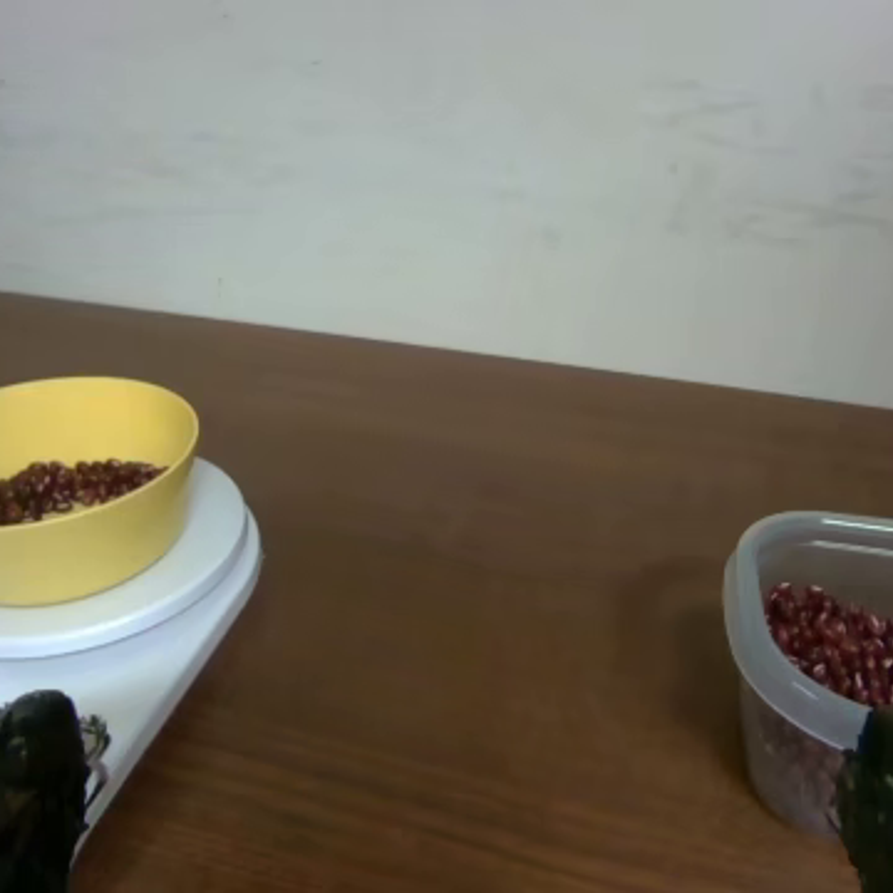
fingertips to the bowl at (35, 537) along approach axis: 16.8 cm
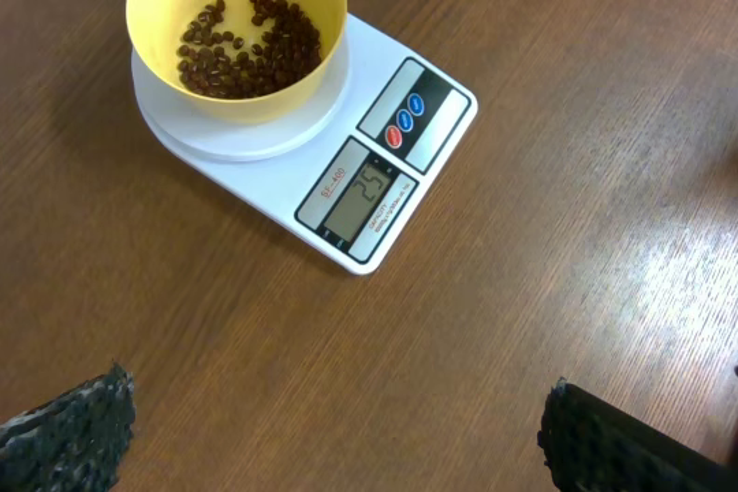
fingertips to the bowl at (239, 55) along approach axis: 23.2 cm
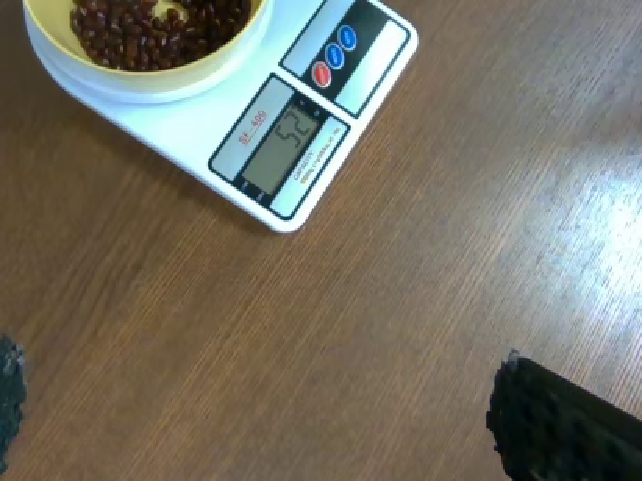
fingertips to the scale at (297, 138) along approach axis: 20.5 cm
